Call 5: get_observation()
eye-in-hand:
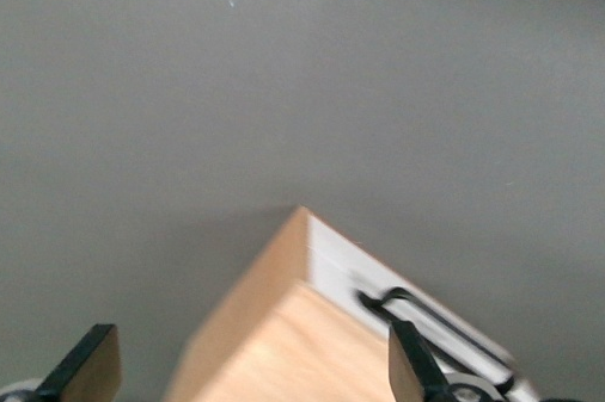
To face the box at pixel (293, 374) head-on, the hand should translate 1.7 cm to the right and 12.7 cm down.
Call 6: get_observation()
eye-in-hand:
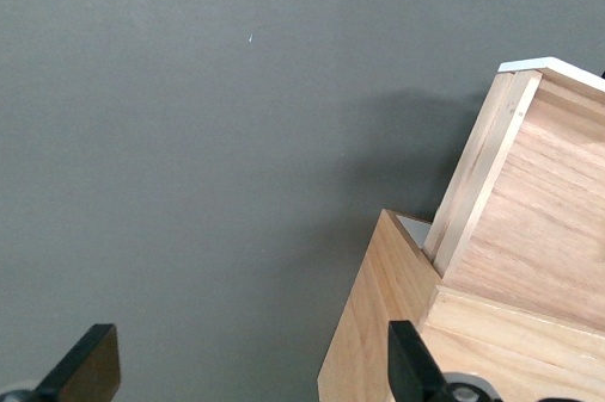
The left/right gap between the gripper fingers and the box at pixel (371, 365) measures 9.4 cm to the right.
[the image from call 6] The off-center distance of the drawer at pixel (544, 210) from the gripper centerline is 26.1 cm to the right.
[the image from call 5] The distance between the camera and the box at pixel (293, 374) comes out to 39.5 cm.
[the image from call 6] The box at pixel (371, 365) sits 44.8 cm from the camera.
